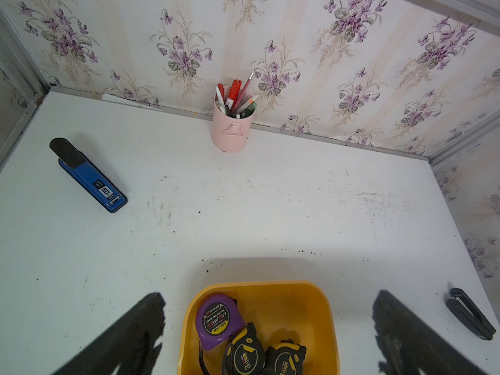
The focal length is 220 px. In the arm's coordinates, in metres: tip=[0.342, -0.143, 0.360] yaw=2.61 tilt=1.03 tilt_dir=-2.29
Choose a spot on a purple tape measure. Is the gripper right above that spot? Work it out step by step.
Purple tape measure: pixel (217, 317)
Spot straight below the gripper: (212, 313)
Offset right in the image: about 0.009 m
Offset up in the image: about -0.005 m
Image right, in the arm's axes = (cos(yaw), sin(yaw)) = (cos(2.61), sin(2.61)) = (-0.862, 0.507)
Image up, in the arm's axes = (-sin(yaw), cos(yaw)) = (-0.507, -0.862)
Move = offset right * image right + offset up * image up = 0.009 * (-0.862, 0.507) + (-0.005) * (-0.507, -0.862) = (-0.005, 0.009) m
New position = tip + move = (0.342, -0.143) + (-0.005, 0.009) = (0.337, -0.134) m
Distance to move = sqrt((-0.005)^2 + 0.009^2) = 0.010 m
Lined up (within 0.02 m)? 0.010 < 0.02, so yes
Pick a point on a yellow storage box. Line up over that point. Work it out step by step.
Yellow storage box: pixel (328, 323)
Spot straight below the gripper: (212, 313)
Offset right in the image: about 0.196 m
Offset up in the image: about -0.015 m
Image right, in the arm's axes = (cos(yaw), sin(yaw)) = (cos(2.61), sin(2.61)) = (-0.862, 0.507)
Image up, in the arm's axes = (-sin(yaw), cos(yaw)) = (-0.507, -0.862)
Move = offset right * image right + offset up * image up = 0.196 * (-0.862, 0.507) + (-0.015) * (-0.507, -0.862) = (-0.161, 0.112) m
New position = tip + move = (0.342, -0.143) + (-0.161, 0.112) = (0.181, -0.031) m
Distance to move = sqrt((-0.161)^2 + 0.112^2) = 0.196 m
Lined up already (within 0.02 m)? 0.196 >= 0.02, so no
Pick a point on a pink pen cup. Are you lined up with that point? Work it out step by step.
Pink pen cup: pixel (232, 129)
Spot straight below the gripper: (212, 313)
Offset right in the image: about -0.003 m
Offset up in the image: about 0.325 m
Image right, in the arm's axes = (cos(yaw), sin(yaw)) = (cos(2.61), sin(2.61)) = (-0.862, 0.507)
Image up, in the arm's axes = (-sin(yaw), cos(yaw)) = (-0.507, -0.862)
Move = offset right * image right + offset up * image up = -0.003 * (-0.862, 0.507) + 0.325 * (-0.507, -0.862) = (-0.162, -0.282) m
New position = tip + move = (0.342, -0.143) + (-0.162, -0.282) = (0.180, -0.425) m
Distance to move = sqrt((-0.162)^2 + (-0.282)^2) = 0.325 m
Lined up (within 0.02 m)? 0.325 >= 0.02, so no
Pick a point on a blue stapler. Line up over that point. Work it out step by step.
Blue stapler: pixel (89, 176)
Spot straight below the gripper: (212, 313)
Offset right in the image: about -0.242 m
Offset up in the image: about 0.200 m
Image right, in the arm's axes = (cos(yaw), sin(yaw)) = (cos(2.61), sin(2.61)) = (-0.862, 0.507)
Image up, in the arm's axes = (-sin(yaw), cos(yaw)) = (-0.507, -0.862)
Move = offset right * image right + offset up * image up = -0.242 * (-0.862, 0.507) + 0.200 * (-0.507, -0.862) = (0.107, -0.295) m
New position = tip + move = (0.342, -0.143) + (0.107, -0.295) = (0.449, -0.438) m
Distance to move = sqrt(0.107^2 + (-0.295)^2) = 0.314 m
Lined up already (within 0.02 m)? 0.314 >= 0.02, so no
